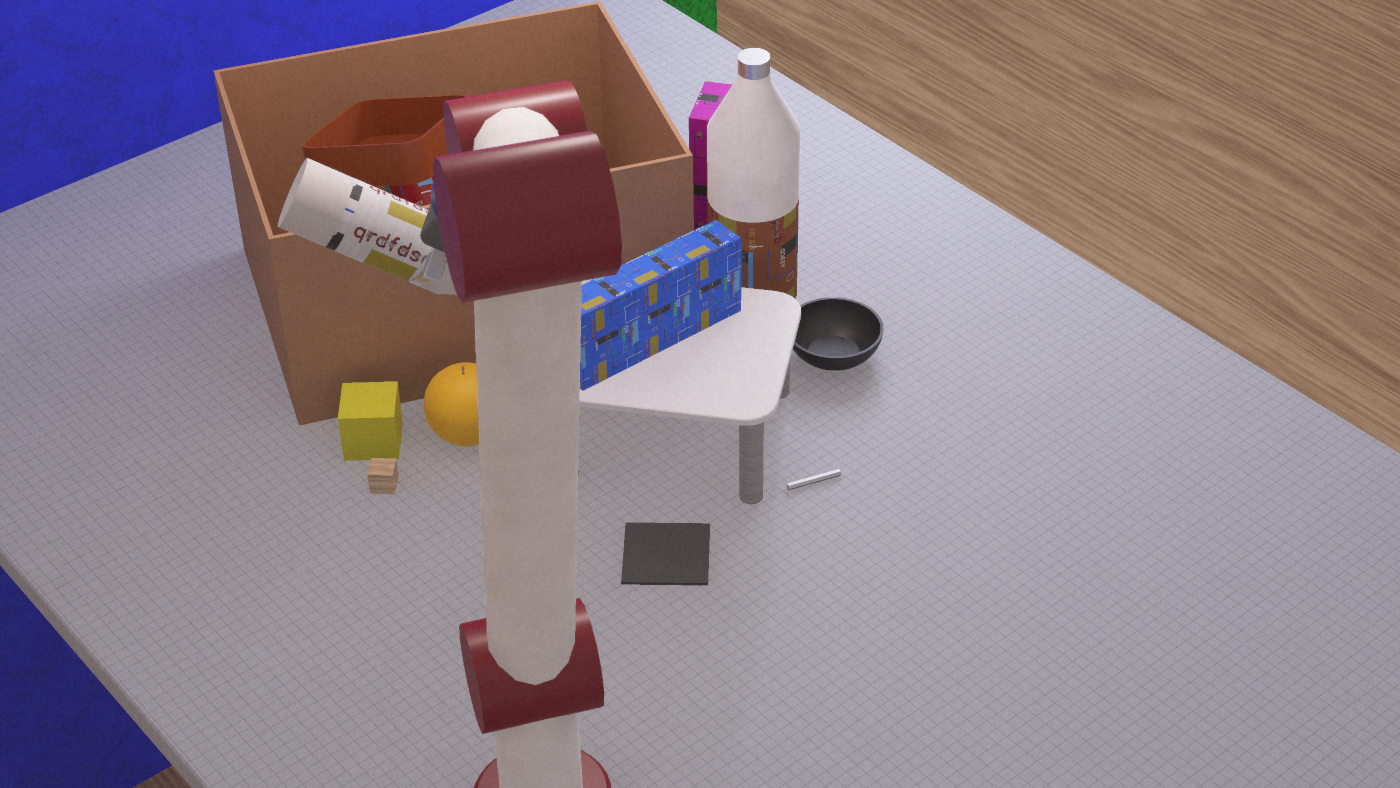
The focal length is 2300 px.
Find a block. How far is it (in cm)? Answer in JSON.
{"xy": [370, 420], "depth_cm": 212.6}
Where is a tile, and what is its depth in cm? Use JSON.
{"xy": [666, 554], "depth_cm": 205.1}
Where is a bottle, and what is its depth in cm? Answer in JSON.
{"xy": [757, 175], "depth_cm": 214.3}
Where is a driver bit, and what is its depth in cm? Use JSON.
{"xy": [813, 479], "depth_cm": 212.2}
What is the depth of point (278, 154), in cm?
235.1
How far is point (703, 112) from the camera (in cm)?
224.8
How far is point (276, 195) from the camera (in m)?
2.381
